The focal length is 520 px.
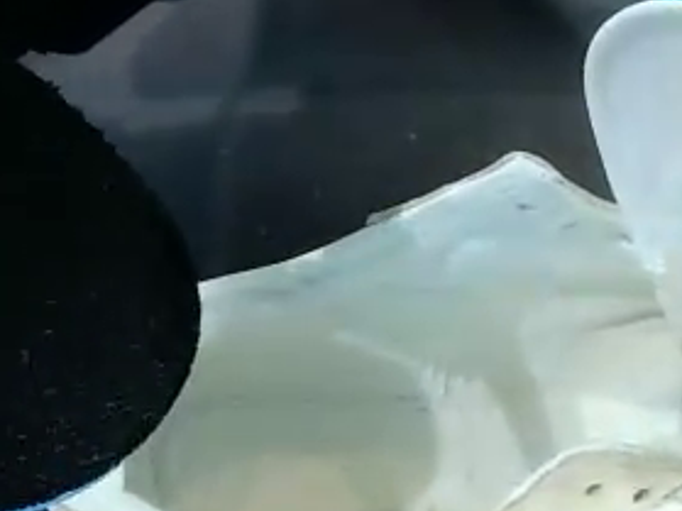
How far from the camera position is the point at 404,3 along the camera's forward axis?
0.350 meters

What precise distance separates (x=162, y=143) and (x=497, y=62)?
8.23 inches

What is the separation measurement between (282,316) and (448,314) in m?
0.048

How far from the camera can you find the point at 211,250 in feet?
0.785

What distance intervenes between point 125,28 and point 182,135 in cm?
16.9

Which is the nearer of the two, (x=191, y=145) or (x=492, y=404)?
(x=492, y=404)

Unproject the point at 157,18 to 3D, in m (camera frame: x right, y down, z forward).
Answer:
(-0.142, -0.201, 0.369)

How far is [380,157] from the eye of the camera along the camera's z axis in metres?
0.264

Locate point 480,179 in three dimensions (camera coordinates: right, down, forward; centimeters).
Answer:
(2.8, -1.7, 10.4)

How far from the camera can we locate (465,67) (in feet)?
1.000

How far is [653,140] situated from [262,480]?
152 millimetres

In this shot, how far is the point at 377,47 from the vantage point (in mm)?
319

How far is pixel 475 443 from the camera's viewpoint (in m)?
0.164

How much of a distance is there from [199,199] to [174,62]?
136mm

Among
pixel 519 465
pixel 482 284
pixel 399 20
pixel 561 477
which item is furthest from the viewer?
pixel 399 20

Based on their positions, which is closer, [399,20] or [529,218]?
[529,218]

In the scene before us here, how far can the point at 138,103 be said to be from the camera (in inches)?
12.11

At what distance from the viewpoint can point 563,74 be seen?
0.302 metres

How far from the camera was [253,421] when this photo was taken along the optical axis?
0.164m

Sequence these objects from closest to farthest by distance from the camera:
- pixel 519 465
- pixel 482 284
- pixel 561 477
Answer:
pixel 561 477
pixel 482 284
pixel 519 465

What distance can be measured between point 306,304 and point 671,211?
0.295 ft

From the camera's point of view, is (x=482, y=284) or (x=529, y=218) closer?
(x=529, y=218)

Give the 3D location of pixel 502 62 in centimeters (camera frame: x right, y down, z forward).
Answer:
(10.1, -13.0, 30.8)
